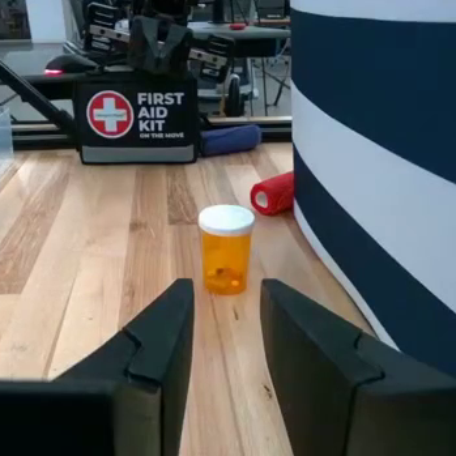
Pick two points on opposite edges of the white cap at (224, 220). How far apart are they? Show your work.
Physical size: about 4.4 cm
Edge pixels: (199, 220), (254, 220)
Apparent size = 254 - 199 = 55 px
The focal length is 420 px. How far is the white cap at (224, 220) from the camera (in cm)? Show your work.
Distance = focal length * physical size / apparent size = 420 * 4.4 / 55 = 33.6 cm
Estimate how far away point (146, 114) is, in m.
0.601
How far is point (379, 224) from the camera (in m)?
0.260
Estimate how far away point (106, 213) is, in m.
0.502
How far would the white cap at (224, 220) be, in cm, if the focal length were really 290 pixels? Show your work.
Distance = focal length * physical size / apparent size = 290 * 4.4 / 55 = 23.2 cm
